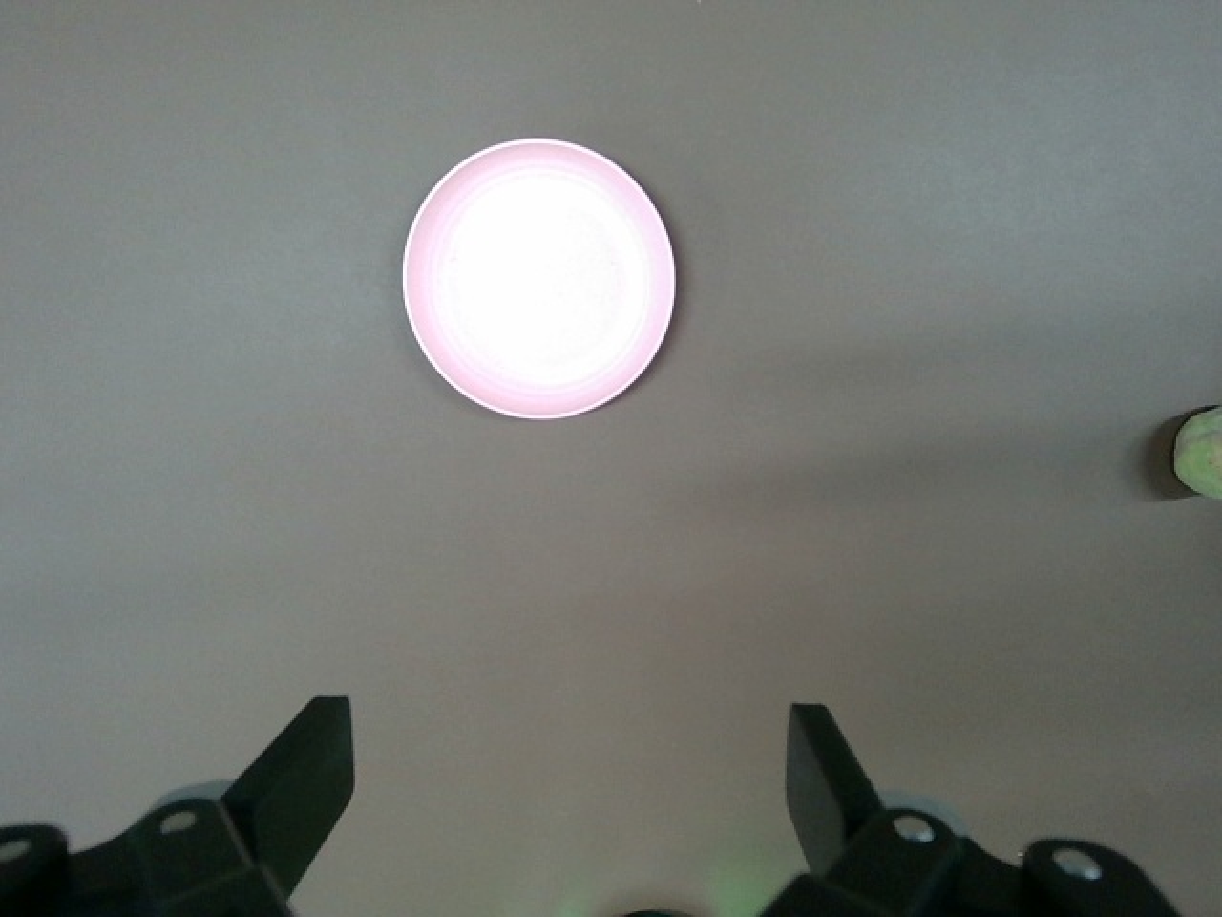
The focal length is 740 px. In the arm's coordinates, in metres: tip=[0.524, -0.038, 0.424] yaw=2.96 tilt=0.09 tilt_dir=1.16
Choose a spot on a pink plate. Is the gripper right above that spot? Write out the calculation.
Pink plate: at (537, 276)
Going straight down, the gripper lands at: (614, 452)
Error right in the picture ≈ -0.054 m
Error up in the picture ≈ 0.135 m
Picture right, in the arm's axes = (cos(yaw), sin(yaw)) = (cos(2.96), sin(2.96)) = (-0.984, 0.181)
Picture up, in the arm's axes = (-sin(yaw), cos(yaw)) = (-0.181, -0.984)
Move = error right * picture right + error up * picture up = -0.054 * (-0.984, 0.181) + 0.135 * (-0.181, -0.984) = (0.029, -0.143) m
Goal = tip + move = (0.524, -0.038) + (0.029, -0.143) = (0.553, -0.181) m
Length of the move = sqrt(0.029^2 + (-0.143)^2) = 0.146 m
Lined up (within 0.02 m)? 0.146 >= 0.02, so no
